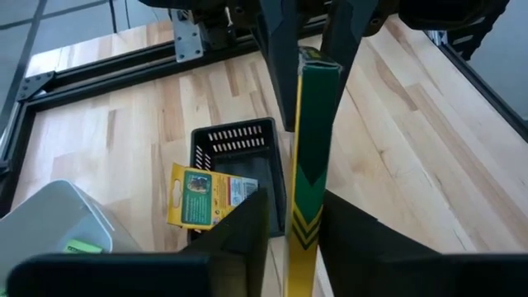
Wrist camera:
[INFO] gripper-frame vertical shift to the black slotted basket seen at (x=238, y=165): Down: 9.5 cm
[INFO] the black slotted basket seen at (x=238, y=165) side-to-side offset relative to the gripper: Left: 5.2 cm
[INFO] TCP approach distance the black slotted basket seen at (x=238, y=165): 25.7 cm
